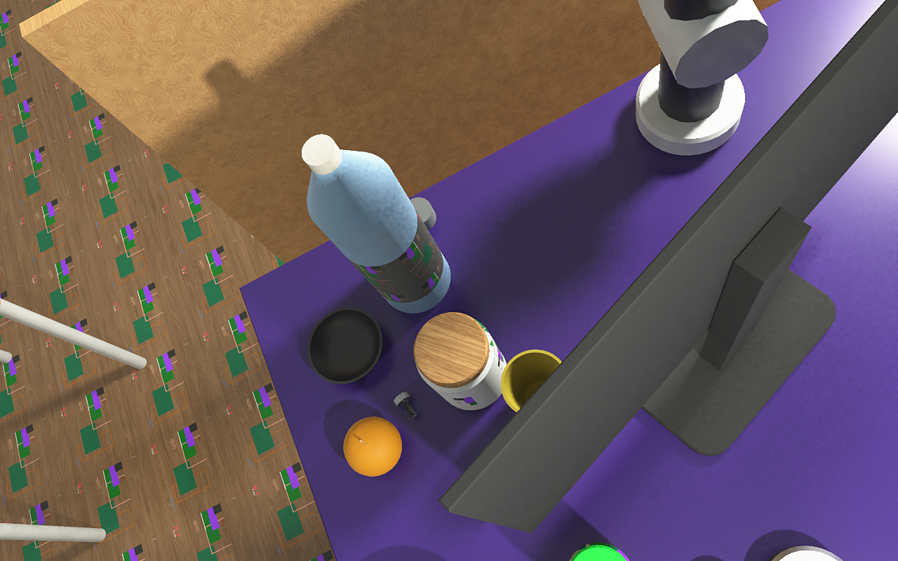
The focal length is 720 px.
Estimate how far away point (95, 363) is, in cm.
171.6
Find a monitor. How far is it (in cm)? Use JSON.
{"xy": [697, 298], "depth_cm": 51.8}
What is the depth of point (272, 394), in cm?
158.5
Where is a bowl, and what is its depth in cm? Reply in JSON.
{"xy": [344, 346], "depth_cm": 87.6}
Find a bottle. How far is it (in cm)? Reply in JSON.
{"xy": [374, 225], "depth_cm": 66.1}
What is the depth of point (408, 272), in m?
0.768
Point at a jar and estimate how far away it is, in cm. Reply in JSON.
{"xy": [459, 360], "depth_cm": 71.5}
